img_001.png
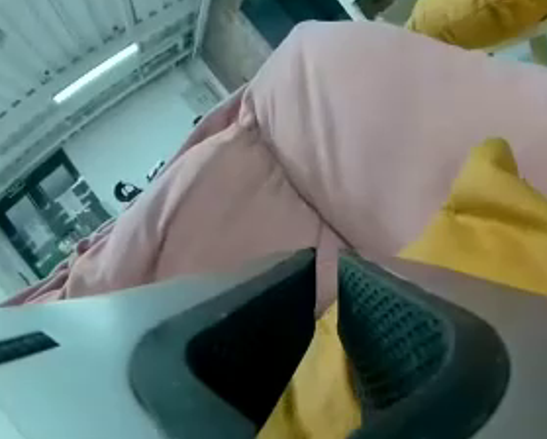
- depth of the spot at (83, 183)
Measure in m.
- Somewhere near 4.856 metres.
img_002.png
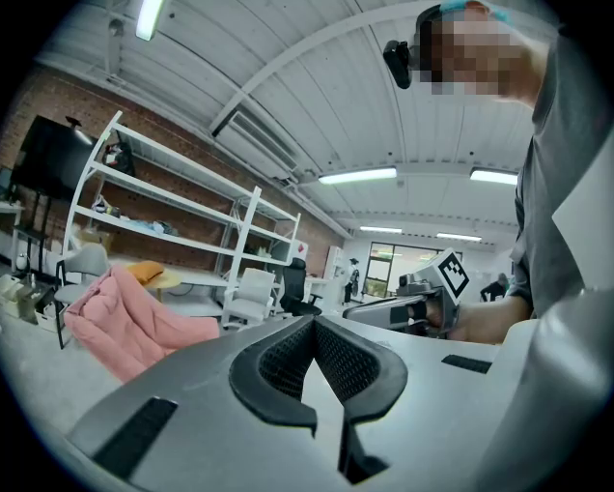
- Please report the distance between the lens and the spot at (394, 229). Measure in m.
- Looks like 3.717 metres.
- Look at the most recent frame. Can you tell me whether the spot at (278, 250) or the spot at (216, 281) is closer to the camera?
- The spot at (216, 281) is closer to the camera.
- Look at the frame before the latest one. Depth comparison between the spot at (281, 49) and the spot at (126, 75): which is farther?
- The spot at (126, 75).
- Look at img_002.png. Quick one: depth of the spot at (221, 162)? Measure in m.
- It's roughly 2.059 metres from the lens.
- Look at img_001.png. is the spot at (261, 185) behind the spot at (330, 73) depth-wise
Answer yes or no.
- Yes
